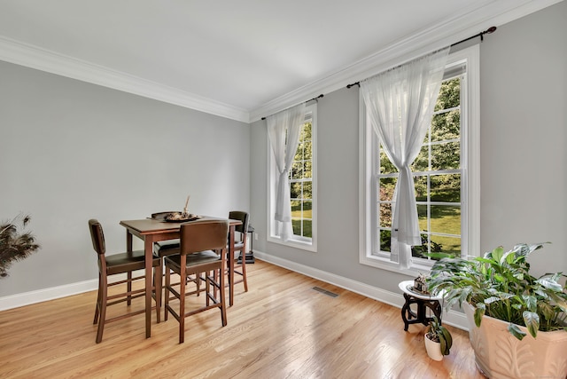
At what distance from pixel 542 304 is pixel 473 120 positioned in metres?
1.45

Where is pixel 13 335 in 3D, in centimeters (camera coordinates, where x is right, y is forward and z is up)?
(-232, 207, -125)

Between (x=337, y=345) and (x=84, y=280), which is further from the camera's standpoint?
(x=84, y=280)

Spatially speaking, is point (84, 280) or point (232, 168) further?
point (232, 168)

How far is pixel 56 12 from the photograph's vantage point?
2.11 meters

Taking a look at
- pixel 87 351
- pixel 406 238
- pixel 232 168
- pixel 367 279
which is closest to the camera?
pixel 87 351

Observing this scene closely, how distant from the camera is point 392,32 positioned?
2350 mm

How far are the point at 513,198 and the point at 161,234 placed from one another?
289 cm

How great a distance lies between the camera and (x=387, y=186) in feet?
9.16

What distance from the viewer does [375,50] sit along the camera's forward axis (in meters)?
2.62

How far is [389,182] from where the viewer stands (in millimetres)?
2783

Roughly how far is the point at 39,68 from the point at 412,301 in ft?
14.9

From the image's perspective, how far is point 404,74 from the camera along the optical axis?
2.47 meters

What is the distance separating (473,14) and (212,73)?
9.07 ft

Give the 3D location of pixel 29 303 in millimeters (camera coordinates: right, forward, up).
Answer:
(-2744, 2604, -1226)

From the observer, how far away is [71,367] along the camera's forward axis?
170 centimetres

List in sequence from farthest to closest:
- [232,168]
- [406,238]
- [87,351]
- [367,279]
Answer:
[232,168]
[367,279]
[406,238]
[87,351]

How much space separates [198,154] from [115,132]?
3.68 ft

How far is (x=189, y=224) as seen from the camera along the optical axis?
6.48ft

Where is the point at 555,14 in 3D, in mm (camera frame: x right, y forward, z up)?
(2006, 1773, 1285)

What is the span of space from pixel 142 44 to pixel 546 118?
3.67 meters

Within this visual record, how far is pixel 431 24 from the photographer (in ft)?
7.34

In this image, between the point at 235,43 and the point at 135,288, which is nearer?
the point at 235,43
